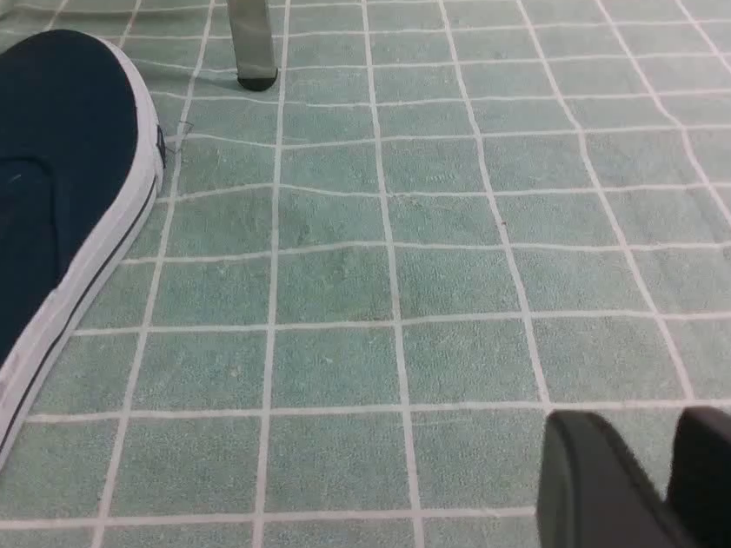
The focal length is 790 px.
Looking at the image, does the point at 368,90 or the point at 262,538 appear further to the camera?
the point at 368,90

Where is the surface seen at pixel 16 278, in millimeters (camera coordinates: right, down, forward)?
(-116, 1, 257)

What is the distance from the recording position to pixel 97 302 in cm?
30.5

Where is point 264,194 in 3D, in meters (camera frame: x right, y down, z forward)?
(-0.045, -0.036, 0.354)

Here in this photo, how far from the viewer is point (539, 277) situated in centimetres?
31.7

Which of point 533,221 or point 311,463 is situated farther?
point 533,221

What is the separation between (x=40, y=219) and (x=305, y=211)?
0.113 meters

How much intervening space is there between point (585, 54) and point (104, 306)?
0.297 meters

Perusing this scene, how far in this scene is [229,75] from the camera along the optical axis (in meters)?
0.431

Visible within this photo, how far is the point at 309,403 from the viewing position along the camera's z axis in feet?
0.890

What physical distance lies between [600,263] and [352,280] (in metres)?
0.100

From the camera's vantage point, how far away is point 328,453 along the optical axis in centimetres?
25.7

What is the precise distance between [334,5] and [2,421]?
34.5cm

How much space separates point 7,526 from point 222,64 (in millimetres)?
283

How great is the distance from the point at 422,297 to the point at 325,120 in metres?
0.133

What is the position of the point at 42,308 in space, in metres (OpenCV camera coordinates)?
(-0.112, 0.012, 0.269)

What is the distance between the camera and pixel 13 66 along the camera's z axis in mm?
318

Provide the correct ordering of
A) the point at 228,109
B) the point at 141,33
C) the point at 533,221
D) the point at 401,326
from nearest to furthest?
the point at 401,326 < the point at 533,221 < the point at 228,109 < the point at 141,33

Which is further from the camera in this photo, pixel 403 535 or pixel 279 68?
pixel 279 68

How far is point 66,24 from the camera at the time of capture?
478mm

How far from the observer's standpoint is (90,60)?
349 millimetres

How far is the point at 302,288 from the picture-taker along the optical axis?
311 millimetres

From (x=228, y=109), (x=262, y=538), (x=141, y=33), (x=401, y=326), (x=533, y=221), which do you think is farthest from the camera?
(x=141, y=33)
